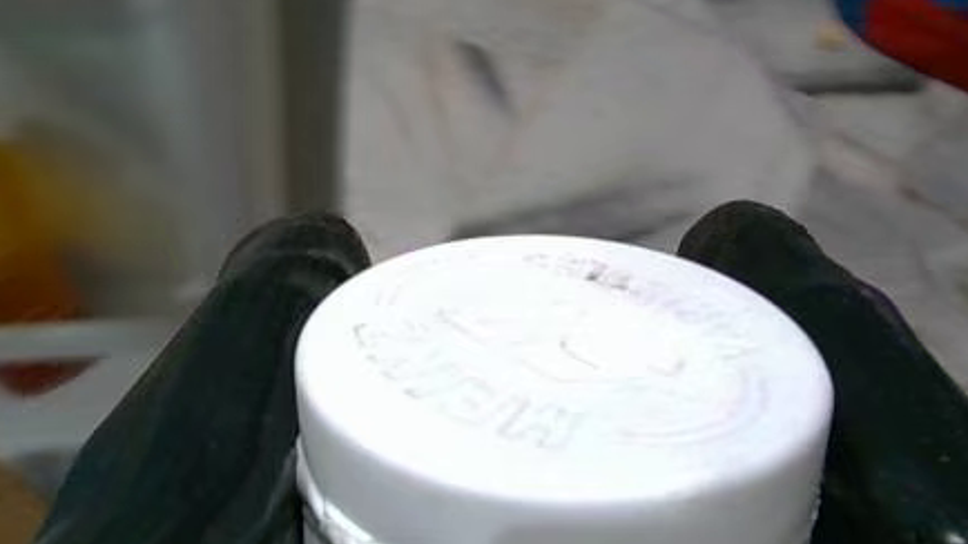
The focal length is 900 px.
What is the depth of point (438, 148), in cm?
97.1
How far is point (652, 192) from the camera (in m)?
0.971
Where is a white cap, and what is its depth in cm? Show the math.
Pixel: (567, 433)
Edges: (302, 484), (817, 484)
Apparent size = 817 - 302 = 515 px
Real size ≈ 3.4 cm
Distance = focal length * real size / apparent size = 900 * 3.4 / 515 = 5.9 cm
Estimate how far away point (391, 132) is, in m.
0.974
